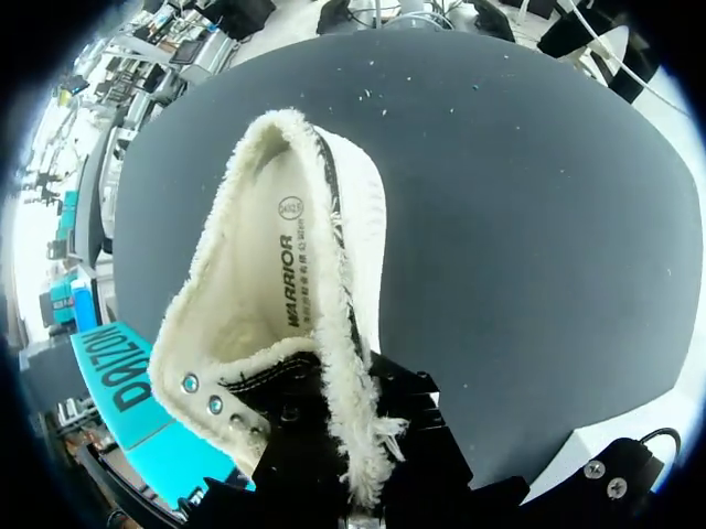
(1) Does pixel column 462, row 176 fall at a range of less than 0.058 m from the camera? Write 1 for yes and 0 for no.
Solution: 0
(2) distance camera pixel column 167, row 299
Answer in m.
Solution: about 0.221 m
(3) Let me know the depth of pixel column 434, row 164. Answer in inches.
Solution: about 5.4 in
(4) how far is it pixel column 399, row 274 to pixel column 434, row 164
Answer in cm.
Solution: about 7.8 cm
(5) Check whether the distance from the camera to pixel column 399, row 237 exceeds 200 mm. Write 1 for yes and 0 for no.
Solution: 0
